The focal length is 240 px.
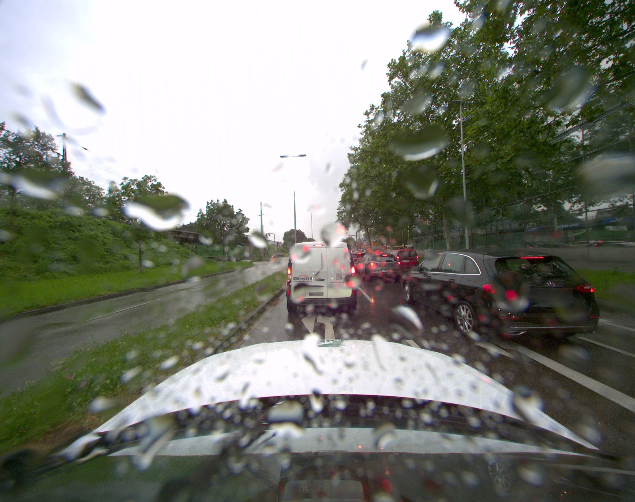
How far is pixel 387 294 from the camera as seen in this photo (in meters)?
11.4

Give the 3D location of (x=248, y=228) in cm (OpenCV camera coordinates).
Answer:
(-997, -277, 3203)

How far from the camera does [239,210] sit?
1263 inches

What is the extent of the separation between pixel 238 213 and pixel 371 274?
25.5 metres

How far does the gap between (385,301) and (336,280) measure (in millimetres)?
6477

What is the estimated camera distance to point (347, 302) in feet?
18.2

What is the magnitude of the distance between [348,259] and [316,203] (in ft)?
4.99

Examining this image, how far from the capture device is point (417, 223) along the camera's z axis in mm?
29084

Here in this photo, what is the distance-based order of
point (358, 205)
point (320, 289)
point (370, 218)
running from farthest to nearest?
point (370, 218) → point (358, 205) → point (320, 289)

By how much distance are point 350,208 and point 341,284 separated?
29602 millimetres

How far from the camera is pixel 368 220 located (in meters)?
38.3

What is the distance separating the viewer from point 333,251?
565cm

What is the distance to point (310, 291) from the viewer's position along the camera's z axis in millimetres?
5571

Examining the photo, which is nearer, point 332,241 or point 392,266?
point 332,241

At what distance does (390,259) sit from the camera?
1140 cm

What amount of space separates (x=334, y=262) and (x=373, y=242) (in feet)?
128

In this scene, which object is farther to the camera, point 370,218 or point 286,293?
point 370,218

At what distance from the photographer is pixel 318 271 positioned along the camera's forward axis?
5.59 m

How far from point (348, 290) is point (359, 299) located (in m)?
0.31

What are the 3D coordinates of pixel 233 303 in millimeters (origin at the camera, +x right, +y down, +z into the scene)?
(-2184, 1303, 5881)

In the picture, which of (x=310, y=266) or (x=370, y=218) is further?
(x=370, y=218)

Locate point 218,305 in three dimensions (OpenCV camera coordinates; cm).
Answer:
(-247, 132, 567)

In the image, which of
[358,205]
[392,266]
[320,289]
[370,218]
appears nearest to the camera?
[320,289]
